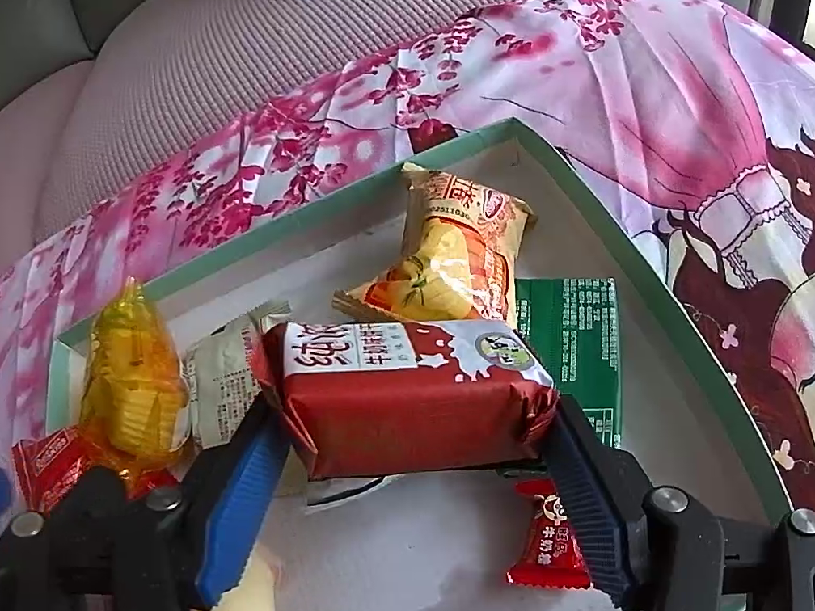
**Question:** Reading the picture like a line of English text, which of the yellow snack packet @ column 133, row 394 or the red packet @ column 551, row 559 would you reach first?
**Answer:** the yellow snack packet

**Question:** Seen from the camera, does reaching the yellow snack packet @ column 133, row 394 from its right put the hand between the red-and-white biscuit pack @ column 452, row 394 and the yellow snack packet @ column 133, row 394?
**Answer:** yes

